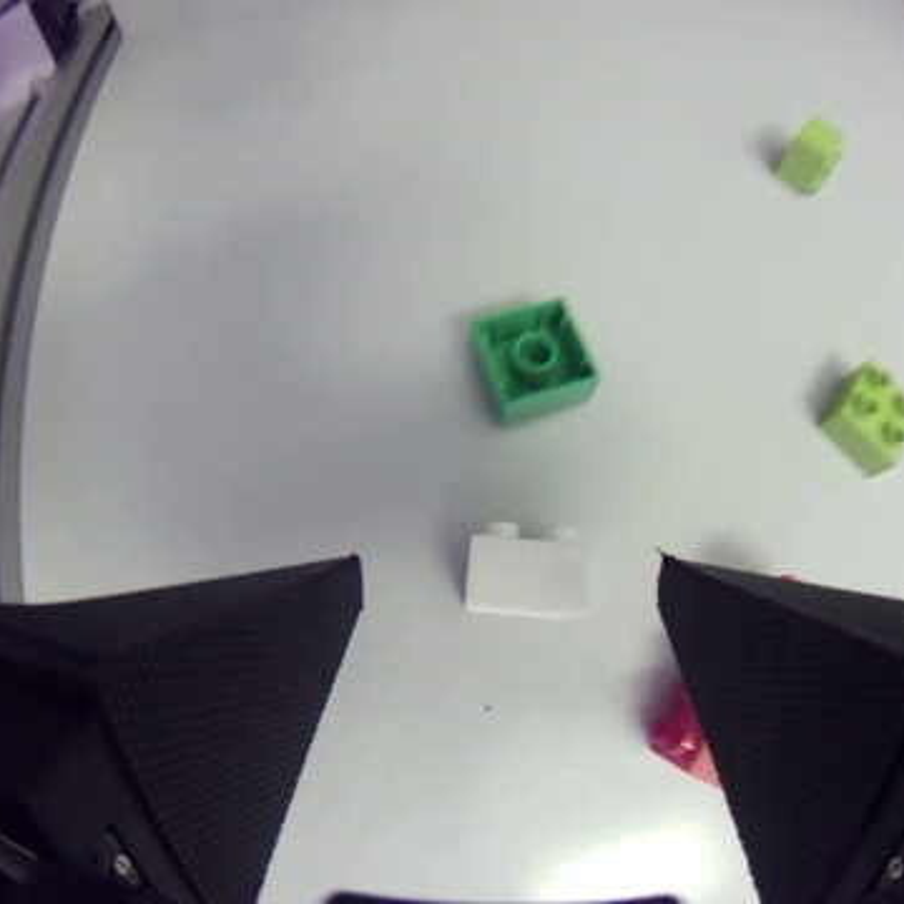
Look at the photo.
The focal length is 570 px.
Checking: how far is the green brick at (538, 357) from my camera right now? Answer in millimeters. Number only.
183
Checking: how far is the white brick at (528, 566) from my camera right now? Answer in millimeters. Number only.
143
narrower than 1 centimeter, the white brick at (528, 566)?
no
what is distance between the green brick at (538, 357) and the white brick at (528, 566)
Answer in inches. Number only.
2.8
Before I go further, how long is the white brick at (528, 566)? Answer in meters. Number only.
0.031
